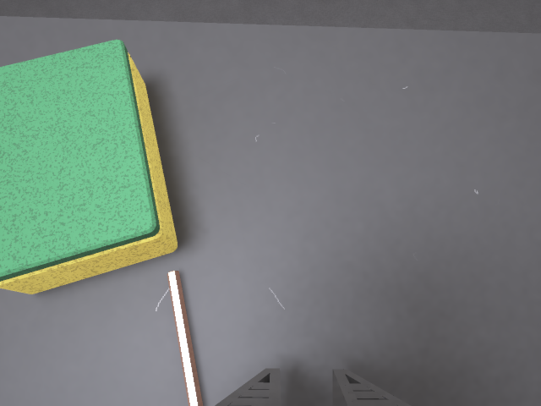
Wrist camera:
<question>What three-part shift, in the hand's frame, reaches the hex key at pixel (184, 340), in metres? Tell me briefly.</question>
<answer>0.044 m to the left, 0.007 m up and 0.017 m forward, gripper frame.</answer>
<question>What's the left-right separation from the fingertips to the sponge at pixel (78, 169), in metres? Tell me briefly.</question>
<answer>0.085 m to the left to line up with the sponge at pixel (78, 169).</answer>
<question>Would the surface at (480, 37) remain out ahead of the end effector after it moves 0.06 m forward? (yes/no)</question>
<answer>Yes.</answer>
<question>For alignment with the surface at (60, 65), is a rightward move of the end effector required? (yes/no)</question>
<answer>No.</answer>
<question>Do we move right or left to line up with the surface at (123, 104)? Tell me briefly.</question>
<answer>I'm going with left.</answer>
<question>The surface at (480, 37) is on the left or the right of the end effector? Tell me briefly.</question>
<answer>Easy: right.</answer>
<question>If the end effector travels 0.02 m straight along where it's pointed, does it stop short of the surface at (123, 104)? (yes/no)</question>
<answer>Yes.</answer>
